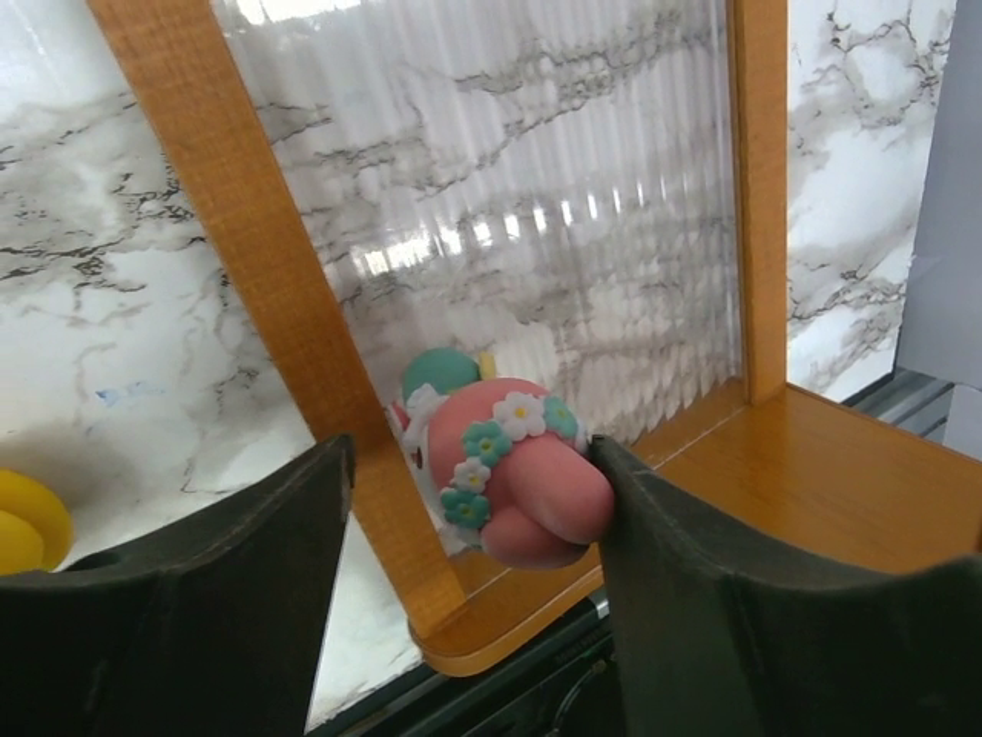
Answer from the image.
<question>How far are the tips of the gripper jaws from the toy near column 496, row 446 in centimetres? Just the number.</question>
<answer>2.1</answer>
